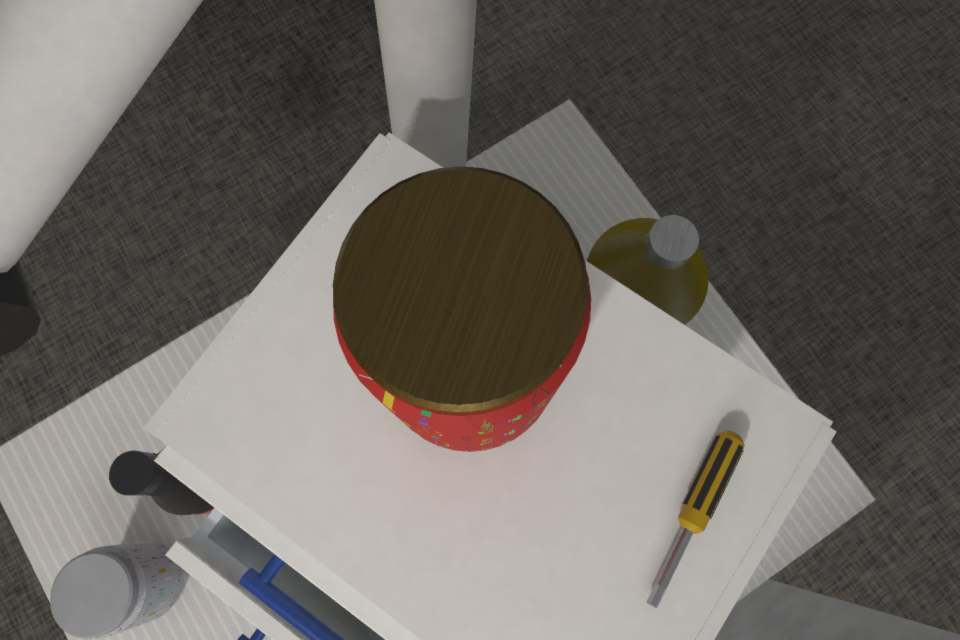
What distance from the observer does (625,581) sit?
35.6cm

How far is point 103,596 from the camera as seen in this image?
23.66 inches

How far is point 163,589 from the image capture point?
0.654m

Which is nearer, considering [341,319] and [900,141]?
[341,319]

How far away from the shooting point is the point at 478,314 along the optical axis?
0.231 metres

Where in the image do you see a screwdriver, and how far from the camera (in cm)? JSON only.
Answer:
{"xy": [701, 502], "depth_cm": 35.1}

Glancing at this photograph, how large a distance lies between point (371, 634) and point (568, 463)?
276 mm

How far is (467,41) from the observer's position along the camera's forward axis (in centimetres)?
42.5

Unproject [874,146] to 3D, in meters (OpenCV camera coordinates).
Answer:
(0.808, -0.355, 1.507)

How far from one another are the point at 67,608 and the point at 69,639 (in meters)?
0.122

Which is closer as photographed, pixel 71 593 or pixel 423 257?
pixel 423 257

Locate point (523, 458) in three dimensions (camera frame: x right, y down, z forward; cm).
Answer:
(2.2, 7.0, 37.0)

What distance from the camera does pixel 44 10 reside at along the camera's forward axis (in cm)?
26.8

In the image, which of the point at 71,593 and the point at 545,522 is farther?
the point at 71,593

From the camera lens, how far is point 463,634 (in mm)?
351

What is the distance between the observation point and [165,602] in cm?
66.6

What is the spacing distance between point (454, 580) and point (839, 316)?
4.225 feet

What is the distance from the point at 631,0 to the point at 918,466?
110.0 centimetres
